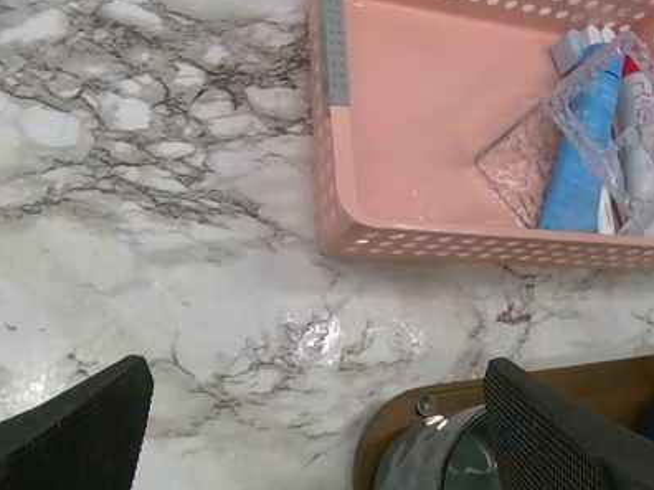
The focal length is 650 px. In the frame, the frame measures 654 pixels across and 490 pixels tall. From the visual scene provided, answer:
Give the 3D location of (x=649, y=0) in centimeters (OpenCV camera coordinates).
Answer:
(23.9, -18.0, 48.2)

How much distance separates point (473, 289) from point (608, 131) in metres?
0.152

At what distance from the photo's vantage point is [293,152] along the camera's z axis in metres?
0.414

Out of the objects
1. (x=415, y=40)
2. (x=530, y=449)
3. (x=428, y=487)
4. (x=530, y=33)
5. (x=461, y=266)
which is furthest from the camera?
(x=530, y=33)

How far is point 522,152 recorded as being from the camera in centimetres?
46.7

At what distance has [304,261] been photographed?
0.395 m

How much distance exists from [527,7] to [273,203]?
0.823 ft

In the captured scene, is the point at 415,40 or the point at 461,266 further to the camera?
the point at 415,40

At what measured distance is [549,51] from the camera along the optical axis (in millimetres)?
505

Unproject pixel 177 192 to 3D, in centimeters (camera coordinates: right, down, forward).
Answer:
(-8.7, -3.0, 38.5)

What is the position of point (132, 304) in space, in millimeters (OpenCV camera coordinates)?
(-107, 33, 358)

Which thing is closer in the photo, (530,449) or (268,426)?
(530,449)

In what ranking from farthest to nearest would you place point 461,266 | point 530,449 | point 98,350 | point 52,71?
1. point 461,266
2. point 52,71
3. point 98,350
4. point 530,449

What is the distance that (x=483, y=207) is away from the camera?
44.5cm

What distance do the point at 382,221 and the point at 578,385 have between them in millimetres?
178

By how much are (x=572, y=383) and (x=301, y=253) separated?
0.187 metres

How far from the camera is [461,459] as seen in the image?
34.6 cm

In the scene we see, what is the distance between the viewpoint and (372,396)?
0.382 metres

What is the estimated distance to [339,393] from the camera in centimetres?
37.7

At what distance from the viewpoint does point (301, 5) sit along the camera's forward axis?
45.1 cm

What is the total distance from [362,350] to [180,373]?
0.354ft

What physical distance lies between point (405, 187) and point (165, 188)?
0.153m

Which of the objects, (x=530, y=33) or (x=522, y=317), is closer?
(x=522, y=317)
